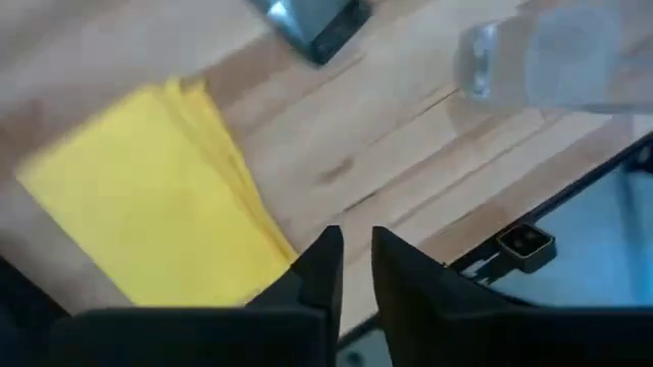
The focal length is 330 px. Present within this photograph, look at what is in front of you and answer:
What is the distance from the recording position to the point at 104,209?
0.282m

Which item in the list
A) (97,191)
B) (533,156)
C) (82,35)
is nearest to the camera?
(82,35)

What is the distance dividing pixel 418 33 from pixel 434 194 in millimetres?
167

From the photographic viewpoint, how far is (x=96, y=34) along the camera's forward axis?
0.801 ft

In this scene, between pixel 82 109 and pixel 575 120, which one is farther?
pixel 575 120

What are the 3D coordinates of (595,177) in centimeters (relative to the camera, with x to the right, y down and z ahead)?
(34.8, -1.1, 42.8)

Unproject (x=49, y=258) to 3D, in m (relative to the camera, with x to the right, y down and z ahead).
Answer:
(-0.242, 0.062, 0.282)

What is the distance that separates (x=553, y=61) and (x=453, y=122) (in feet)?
0.361

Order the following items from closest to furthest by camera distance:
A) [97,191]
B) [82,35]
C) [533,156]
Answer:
[82,35]
[97,191]
[533,156]

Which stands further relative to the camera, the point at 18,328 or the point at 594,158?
the point at 594,158

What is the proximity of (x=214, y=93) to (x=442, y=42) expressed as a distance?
8.58 inches

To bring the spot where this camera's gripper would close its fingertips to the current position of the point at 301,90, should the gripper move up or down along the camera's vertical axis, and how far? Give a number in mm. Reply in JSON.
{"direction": "up", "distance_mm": 105}

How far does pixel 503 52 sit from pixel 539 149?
0.506ft

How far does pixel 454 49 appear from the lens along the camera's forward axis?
323 millimetres

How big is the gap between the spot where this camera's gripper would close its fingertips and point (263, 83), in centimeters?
21.7

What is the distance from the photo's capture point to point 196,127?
0.282m

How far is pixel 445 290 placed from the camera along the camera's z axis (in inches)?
2.56

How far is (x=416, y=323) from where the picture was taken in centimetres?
6.7

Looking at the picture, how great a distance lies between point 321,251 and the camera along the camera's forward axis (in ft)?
0.275

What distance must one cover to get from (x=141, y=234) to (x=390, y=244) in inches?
11.05

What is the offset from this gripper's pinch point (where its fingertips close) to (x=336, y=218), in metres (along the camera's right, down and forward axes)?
(-0.003, 0.014, 0.235)

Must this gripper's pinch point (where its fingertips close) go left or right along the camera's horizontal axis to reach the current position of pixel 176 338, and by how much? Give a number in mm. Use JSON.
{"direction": "left", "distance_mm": 26}

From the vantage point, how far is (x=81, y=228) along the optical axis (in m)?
0.282

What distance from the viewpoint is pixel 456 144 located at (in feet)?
1.169

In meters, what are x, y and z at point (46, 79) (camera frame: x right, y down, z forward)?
(-0.211, -0.080, 0.244)

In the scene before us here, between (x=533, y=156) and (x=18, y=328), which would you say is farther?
(x=533, y=156)

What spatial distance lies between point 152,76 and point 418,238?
1.014 ft
